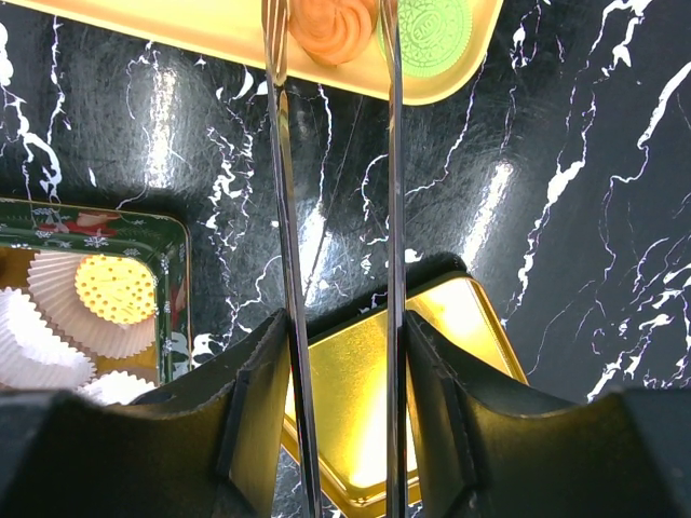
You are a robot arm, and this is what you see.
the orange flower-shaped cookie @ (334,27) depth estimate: 19 centimetres
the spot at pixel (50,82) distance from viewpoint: 21 centimetres
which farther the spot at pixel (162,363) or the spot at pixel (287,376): the spot at pixel (162,363)
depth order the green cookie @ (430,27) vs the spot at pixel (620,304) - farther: the spot at pixel (620,304)
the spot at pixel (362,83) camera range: 21 centimetres
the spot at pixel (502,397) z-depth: 7 centimetres
